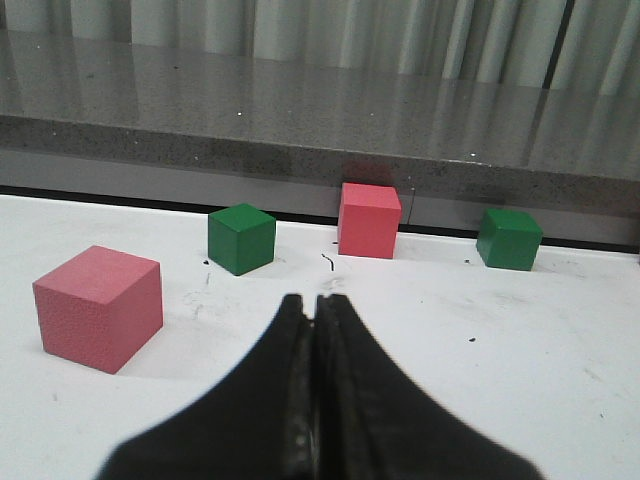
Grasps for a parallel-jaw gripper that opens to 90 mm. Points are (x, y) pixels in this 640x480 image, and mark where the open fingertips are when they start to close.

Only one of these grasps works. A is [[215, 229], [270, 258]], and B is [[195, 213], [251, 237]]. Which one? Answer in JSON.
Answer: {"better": "A", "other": "finger_hits_object"}

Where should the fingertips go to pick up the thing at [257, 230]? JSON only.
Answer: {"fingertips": [[197, 250], [287, 243]]}

